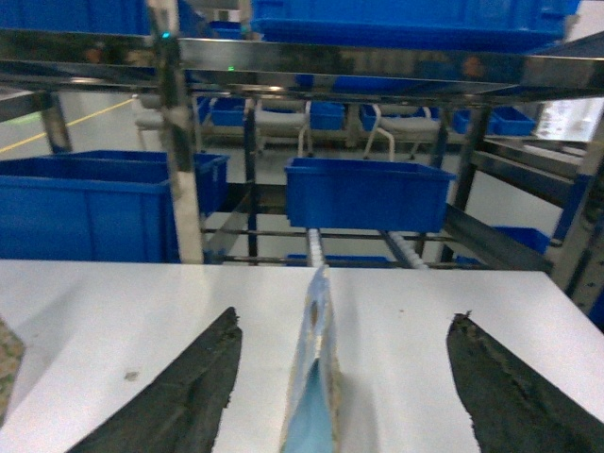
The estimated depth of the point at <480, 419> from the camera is 0.085 metres.
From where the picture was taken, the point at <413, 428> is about 0.385 metres away.
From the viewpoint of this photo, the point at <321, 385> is 0.307 metres away.
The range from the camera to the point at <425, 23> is 0.483 metres.
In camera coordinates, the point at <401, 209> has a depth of 1.061 metres.
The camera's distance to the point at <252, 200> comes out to 1.322 metres.
